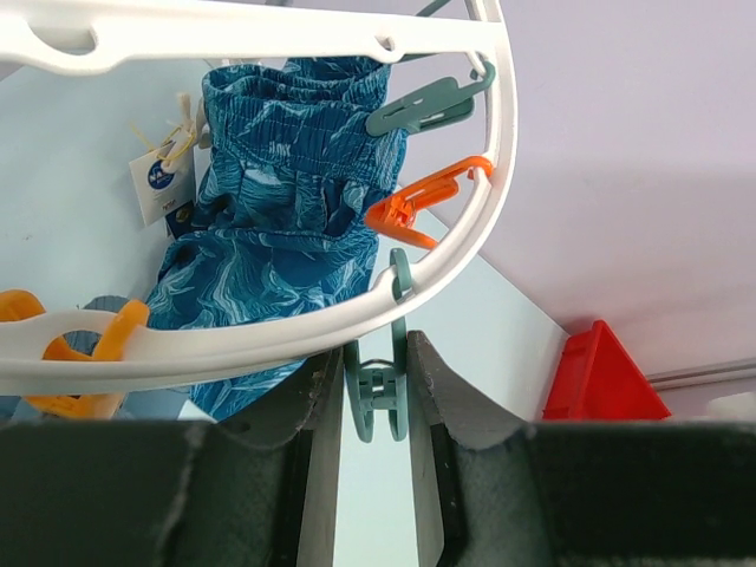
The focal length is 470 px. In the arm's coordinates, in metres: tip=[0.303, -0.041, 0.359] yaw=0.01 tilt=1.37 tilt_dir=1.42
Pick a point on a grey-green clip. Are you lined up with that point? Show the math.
Grey-green clip: pixel (378, 403)
Spot straight below the gripper: (364, 343)
Error right in the image ~ 0.009 m
Error up in the image ~ -0.017 m
Image right, in the arm's axes = (cos(yaw), sin(yaw)) = (cos(0.01), sin(0.01)) = (1.000, 0.010)
Image up, in the arm's axes = (-sin(yaw), cos(yaw)) = (-0.010, 1.000)
Move = error right * image right + error up * image up = 0.009 * (1.000, 0.010) + (-0.017) * (-0.010, 1.000) = (0.009, -0.017) m
Target = tip + move = (0.303, -0.041) + (0.009, -0.017) = (0.312, -0.058) m
Distance to move = sqrt(0.009**2 + (-0.017)**2) = 0.019 m
Lined up (within 0.02 m)? 0.019 < 0.02, so yes
